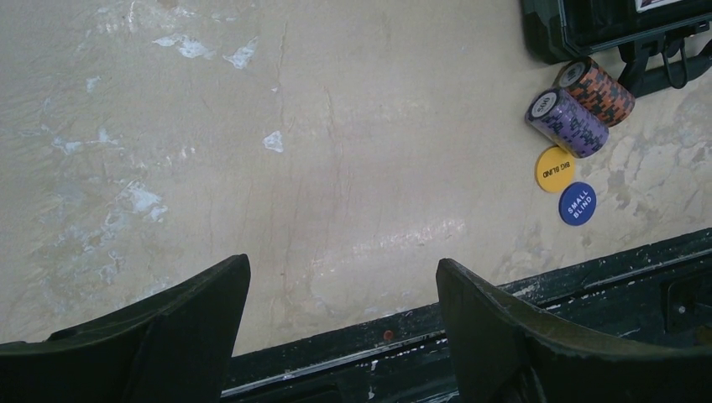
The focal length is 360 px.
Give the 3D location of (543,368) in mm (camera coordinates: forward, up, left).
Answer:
(63, -29, -32)

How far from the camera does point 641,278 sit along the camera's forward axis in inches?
17.18

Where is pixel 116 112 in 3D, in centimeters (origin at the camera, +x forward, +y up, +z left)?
(26.7, 6.8, 18.2)

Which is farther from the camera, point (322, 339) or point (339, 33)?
point (322, 339)

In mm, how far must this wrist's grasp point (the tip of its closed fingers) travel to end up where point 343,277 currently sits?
193

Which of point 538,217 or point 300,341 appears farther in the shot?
point 538,217

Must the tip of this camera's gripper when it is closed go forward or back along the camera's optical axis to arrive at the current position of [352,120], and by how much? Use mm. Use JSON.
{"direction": "forward", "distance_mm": 167}

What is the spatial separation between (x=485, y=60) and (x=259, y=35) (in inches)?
8.08

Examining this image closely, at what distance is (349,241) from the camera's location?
13.06 inches

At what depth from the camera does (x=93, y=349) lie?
0.061m

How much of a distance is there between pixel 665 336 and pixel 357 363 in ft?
1.326

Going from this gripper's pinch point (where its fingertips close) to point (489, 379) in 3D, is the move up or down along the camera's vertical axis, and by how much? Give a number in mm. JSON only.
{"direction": "down", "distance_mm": 19}

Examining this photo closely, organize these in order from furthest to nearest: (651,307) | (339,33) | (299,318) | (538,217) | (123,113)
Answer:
(651,307)
(538,217)
(299,318)
(339,33)
(123,113)

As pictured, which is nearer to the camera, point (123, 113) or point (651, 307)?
point (123, 113)

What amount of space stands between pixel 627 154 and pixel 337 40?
0.344m

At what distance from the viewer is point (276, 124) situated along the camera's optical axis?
299 mm

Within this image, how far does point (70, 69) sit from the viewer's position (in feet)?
0.839

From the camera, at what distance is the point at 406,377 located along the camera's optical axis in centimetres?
36.6

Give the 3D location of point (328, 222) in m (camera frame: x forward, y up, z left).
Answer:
(0.324, -0.018, 0.028)

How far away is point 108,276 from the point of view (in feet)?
0.928

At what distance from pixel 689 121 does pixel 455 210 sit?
0.317 metres

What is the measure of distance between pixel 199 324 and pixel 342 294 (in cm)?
24.4

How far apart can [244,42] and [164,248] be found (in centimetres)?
17.7

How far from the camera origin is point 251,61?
28.7 centimetres

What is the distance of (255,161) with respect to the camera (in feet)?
0.982

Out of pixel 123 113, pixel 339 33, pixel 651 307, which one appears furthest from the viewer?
pixel 651 307

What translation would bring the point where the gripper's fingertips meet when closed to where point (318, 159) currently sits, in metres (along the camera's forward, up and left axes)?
(0.165, 0.062, 0.029)
